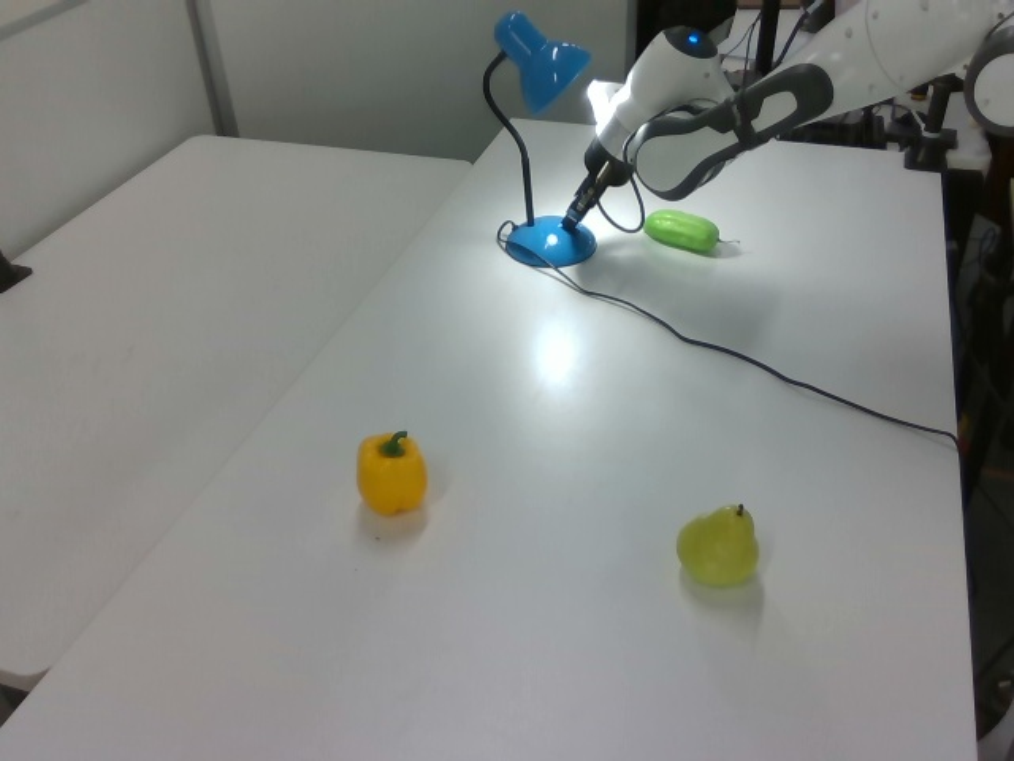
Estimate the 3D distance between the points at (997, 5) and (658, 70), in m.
0.38
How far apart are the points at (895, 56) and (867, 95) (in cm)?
5.6
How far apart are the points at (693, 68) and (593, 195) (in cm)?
24.5
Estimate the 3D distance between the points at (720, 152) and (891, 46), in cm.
21.1
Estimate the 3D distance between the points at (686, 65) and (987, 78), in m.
0.37
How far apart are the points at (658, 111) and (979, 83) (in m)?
0.41
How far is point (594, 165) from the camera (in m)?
1.34
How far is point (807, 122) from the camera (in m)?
1.07
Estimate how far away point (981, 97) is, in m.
0.92
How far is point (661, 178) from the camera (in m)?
1.17
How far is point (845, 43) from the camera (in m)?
1.02
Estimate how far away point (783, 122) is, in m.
1.07
